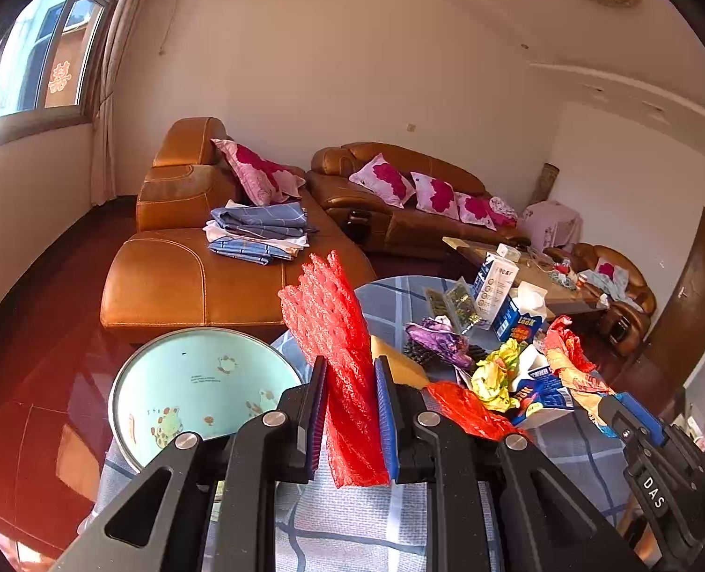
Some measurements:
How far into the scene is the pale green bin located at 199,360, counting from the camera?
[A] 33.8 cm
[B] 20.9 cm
A

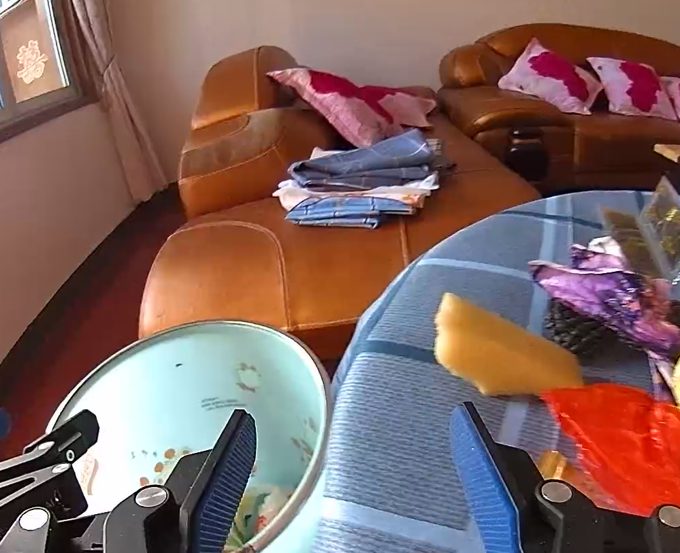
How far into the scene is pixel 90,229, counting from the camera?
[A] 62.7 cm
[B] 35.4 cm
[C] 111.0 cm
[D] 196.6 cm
D

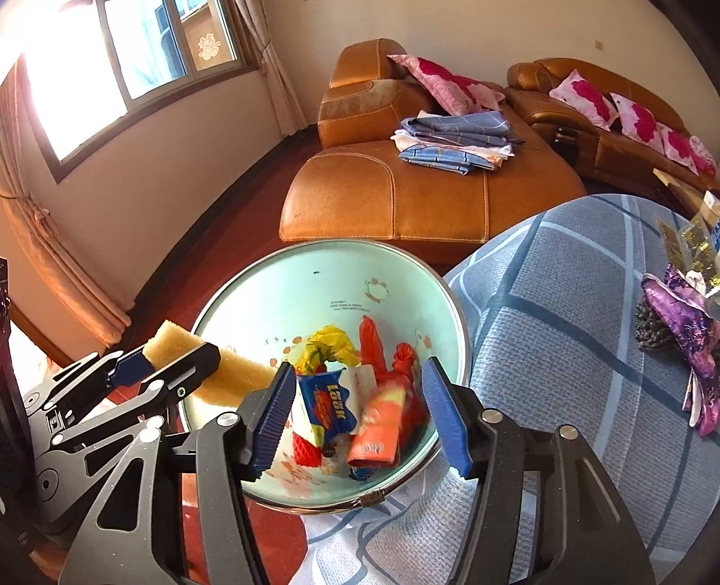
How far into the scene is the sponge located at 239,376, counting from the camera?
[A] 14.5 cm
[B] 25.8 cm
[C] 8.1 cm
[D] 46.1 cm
A

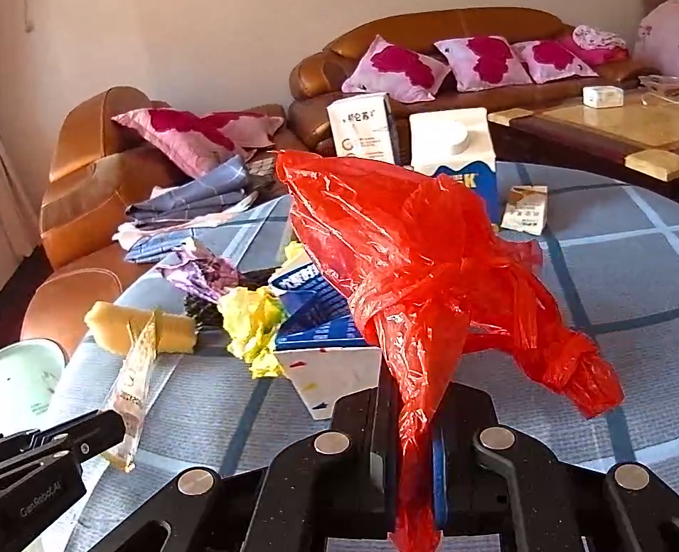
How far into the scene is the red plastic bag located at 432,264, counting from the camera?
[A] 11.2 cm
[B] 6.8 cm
A

